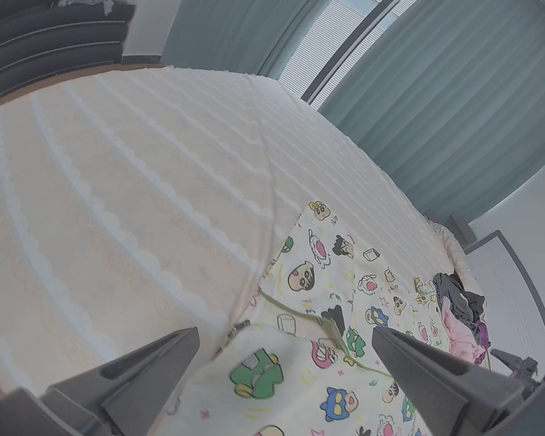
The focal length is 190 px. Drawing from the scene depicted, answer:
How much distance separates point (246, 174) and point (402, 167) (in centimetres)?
150.6

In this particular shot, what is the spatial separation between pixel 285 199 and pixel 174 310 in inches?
9.41

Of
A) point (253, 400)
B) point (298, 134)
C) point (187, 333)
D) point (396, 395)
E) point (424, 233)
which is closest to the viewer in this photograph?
point (187, 333)

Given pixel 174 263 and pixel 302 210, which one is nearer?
pixel 174 263

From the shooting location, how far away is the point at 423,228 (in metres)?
0.89

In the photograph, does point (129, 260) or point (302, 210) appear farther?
point (302, 210)

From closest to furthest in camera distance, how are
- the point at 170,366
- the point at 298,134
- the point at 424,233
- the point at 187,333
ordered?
1. the point at 170,366
2. the point at 187,333
3. the point at 298,134
4. the point at 424,233

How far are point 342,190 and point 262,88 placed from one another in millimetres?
618

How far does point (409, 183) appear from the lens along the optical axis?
135.0 cm

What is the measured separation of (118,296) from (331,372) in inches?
8.92

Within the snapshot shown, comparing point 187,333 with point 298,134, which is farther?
point 298,134

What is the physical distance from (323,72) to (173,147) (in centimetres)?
153.0

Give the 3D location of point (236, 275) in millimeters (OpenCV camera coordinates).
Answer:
(-39, 60, 194)

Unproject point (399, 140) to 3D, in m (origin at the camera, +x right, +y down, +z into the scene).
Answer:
(0.946, -0.613, 1.225)

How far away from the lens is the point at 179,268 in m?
0.17

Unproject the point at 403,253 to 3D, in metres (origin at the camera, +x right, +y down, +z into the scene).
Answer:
(0.393, 0.100, 0.492)

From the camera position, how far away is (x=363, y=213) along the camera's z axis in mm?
486

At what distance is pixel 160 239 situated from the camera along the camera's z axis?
175 millimetres

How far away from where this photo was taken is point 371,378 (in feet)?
0.59

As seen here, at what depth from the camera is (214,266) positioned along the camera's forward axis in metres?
0.19

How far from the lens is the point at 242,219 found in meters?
0.25

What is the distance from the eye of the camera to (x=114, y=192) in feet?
0.57

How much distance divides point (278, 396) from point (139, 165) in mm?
296
